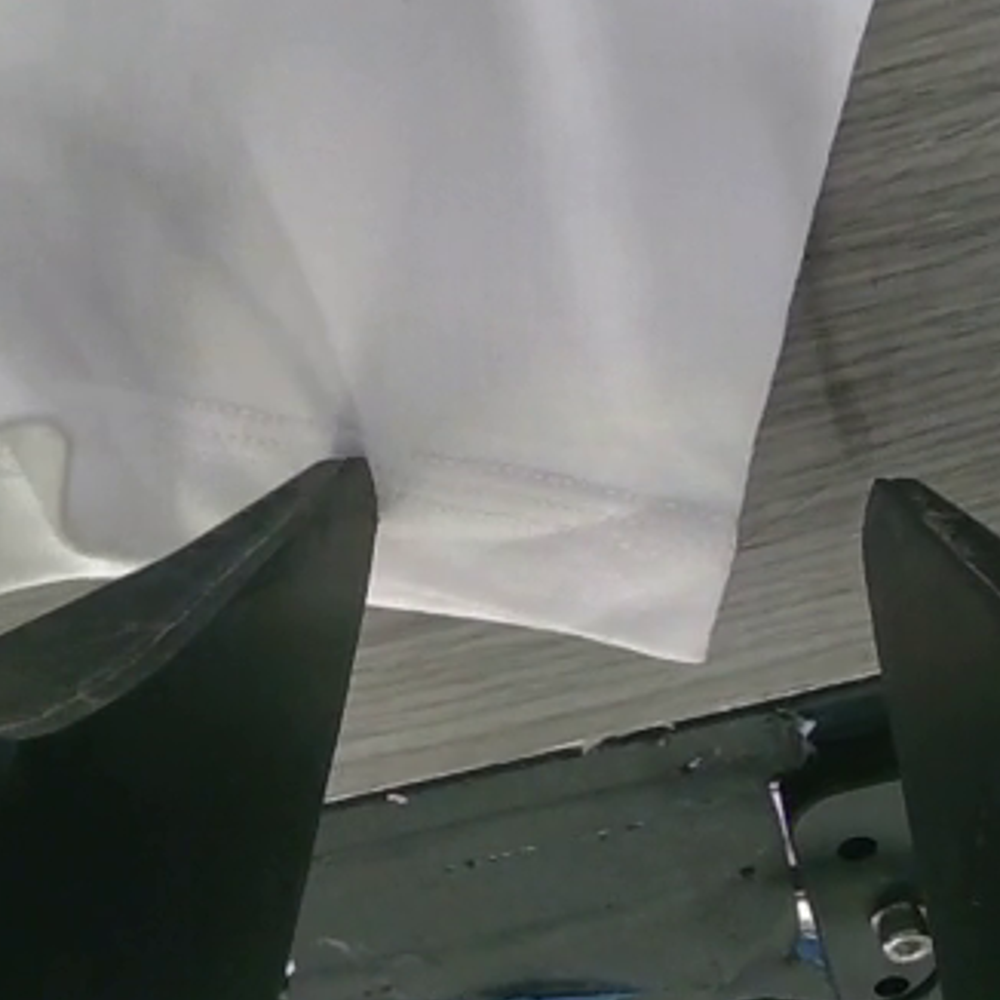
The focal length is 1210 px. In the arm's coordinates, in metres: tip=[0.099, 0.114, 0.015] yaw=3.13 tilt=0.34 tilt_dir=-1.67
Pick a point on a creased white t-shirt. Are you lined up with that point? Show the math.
Creased white t-shirt: pixel (225, 56)
Going straight down, the gripper lands at: (613, 476)
Error right in the picture ≈ -0.040 m
Error up in the picture ≈ 0.056 m
Picture right, in the arm's axes = (cos(yaw), sin(yaw)) = (cos(3.13), sin(3.13)) = (-1.000, 0.012)
Picture up, in the arm's axes = (-sin(yaw), cos(yaw)) = (-0.012, -1.000)
Move = error right * picture right + error up * picture up = -0.040 * (-1.000, 0.012) + 0.056 * (-0.012, -1.000) = (0.039, -0.056) m
Goal = tip + move = (0.099, 0.114) + (0.039, -0.056) = (0.138, 0.058) m
Length of the move = sqrt(0.039^2 + (-0.056)^2) = 0.068 m
Lined up (within 0.02 m)? 0.068 >= 0.02, so no
